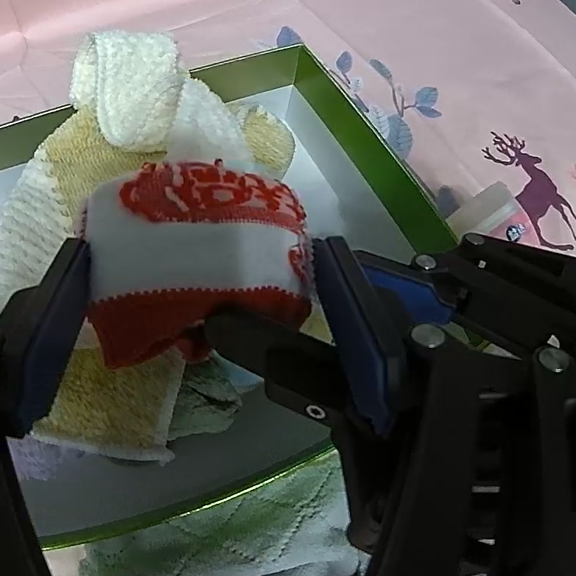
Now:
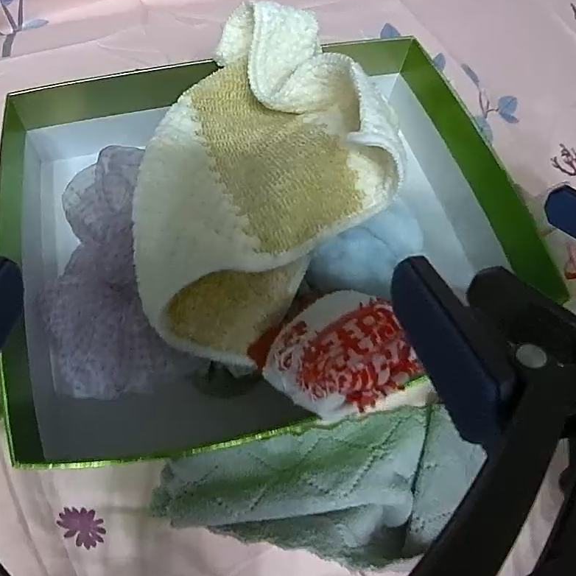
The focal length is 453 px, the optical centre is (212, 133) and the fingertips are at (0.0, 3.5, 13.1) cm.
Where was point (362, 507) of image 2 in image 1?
[298, 568]
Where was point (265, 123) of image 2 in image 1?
[125, 168]
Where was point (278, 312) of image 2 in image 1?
[153, 388]
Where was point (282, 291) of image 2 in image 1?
[150, 365]
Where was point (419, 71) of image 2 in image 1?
[312, 81]
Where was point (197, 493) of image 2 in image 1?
[117, 566]
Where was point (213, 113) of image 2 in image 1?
[70, 164]
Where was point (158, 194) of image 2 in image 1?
[4, 267]
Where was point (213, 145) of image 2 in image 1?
[70, 201]
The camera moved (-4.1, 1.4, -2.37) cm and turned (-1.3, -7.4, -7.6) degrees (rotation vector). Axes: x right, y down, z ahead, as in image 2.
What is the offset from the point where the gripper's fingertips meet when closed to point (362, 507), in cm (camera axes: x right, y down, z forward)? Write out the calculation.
In image 1: (298, 568)
Lens distortion: too large to triangulate
Estimated depth ≈ 14.7 cm
Right of the camera ≈ 6.9 cm
Down from the camera ≈ 17.3 cm
Offset = (right, down, depth) − fingertips = (6.9, 17.3, 14.7) − (0.0, 3.5, 13.1) = (6.9, 13.8, 1.6) cm
Is that point where the fingertips would close? no
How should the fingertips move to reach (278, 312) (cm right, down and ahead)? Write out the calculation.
In image 1: (153, 388)
Lens distortion: too large to triangulate
Estimated depth ≈ 16.9 cm
Right of the camera ≈ 2.6 cm
Down from the camera ≈ 7.1 cm
Offset = (right, down, depth) − fingertips = (2.6, 7.1, 16.9) − (0.0, 3.5, 13.1) = (2.6, 3.6, 3.8) cm
Is that point where the fingertips would close? no
